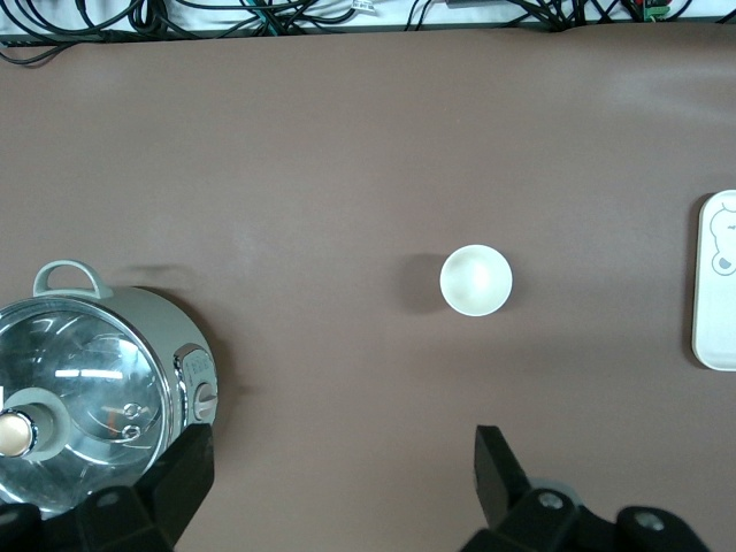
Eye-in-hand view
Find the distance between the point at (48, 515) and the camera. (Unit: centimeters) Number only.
47.5
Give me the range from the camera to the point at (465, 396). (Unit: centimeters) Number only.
56.7
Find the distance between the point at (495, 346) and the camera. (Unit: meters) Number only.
0.564
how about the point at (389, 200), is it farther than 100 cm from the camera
no
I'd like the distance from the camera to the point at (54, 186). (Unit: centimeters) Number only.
58.1
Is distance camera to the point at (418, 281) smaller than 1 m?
yes
